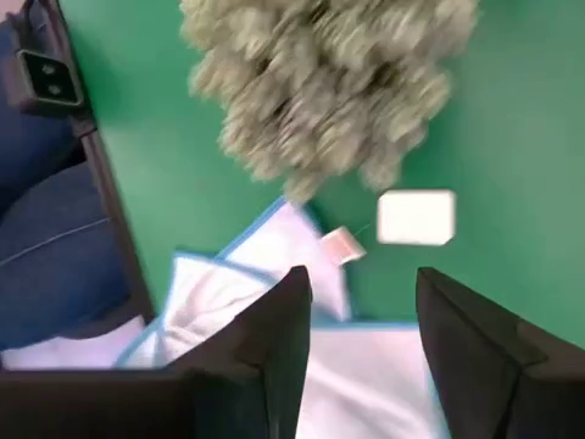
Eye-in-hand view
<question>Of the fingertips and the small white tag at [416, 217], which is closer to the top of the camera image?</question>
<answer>the small white tag at [416, 217]</answer>
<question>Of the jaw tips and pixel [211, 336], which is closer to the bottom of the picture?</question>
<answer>pixel [211, 336]</answer>
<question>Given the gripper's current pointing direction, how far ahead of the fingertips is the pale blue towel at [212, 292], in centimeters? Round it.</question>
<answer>20 centimeters</answer>
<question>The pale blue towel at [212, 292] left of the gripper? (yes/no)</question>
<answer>yes</answer>
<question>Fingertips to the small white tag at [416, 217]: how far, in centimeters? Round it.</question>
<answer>19 centimeters</answer>
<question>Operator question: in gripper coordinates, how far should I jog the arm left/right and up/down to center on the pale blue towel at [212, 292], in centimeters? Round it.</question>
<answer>left: 11 centimeters / down: 12 centimeters</answer>
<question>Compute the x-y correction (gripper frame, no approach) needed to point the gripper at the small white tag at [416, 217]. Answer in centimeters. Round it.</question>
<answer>right: 5 centimeters / down: 5 centimeters</answer>
